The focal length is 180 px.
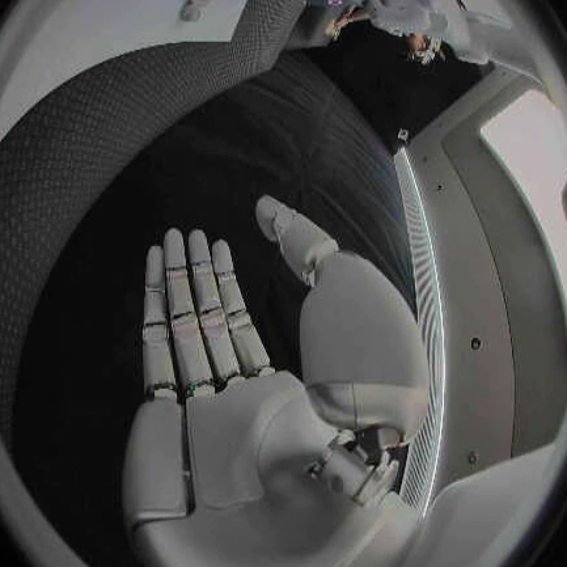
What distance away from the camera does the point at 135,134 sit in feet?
0.526

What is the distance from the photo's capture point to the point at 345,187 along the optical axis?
123.1cm

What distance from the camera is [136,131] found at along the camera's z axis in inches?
6.29

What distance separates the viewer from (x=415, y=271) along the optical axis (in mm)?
1671

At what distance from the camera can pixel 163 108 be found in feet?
0.593

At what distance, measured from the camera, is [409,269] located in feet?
5.401

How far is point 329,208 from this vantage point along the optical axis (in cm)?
105.2

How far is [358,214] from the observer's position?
49.32 inches
